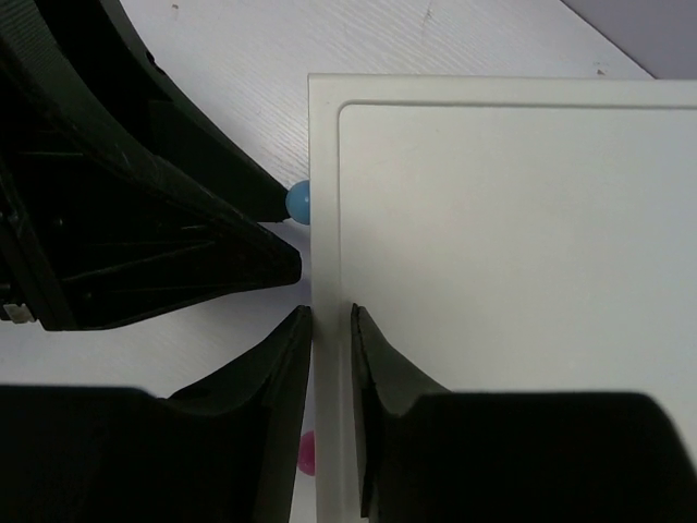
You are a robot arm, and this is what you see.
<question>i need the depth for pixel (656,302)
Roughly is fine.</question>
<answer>It's roughly 15 cm from the lens.</answer>
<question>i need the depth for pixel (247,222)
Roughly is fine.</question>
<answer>It's roughly 15 cm from the lens.</answer>
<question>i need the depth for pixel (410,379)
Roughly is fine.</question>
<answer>It's roughly 8 cm from the lens.</answer>
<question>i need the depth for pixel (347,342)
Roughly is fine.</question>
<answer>It's roughly 15 cm from the lens.</answer>
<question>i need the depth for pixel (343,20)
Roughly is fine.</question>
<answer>It's roughly 29 cm from the lens.</answer>
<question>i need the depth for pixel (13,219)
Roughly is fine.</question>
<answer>It's roughly 11 cm from the lens.</answer>
